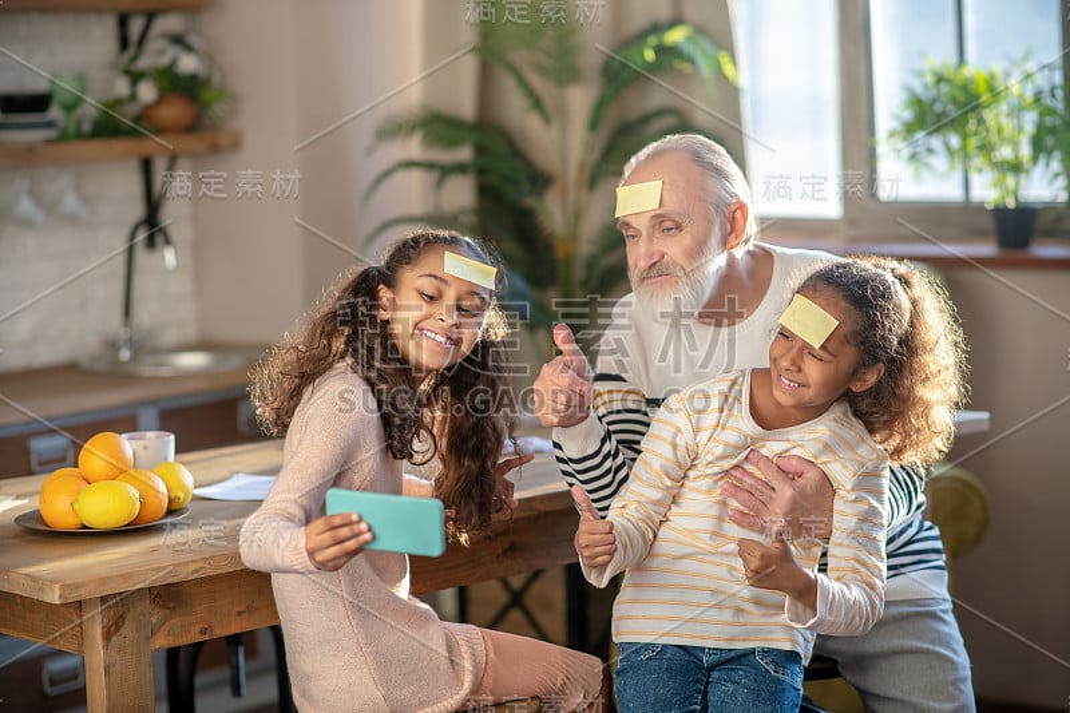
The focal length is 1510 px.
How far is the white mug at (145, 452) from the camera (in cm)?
243.8
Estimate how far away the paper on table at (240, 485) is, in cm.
249.8
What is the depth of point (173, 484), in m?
2.33
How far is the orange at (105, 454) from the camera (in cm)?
225.4
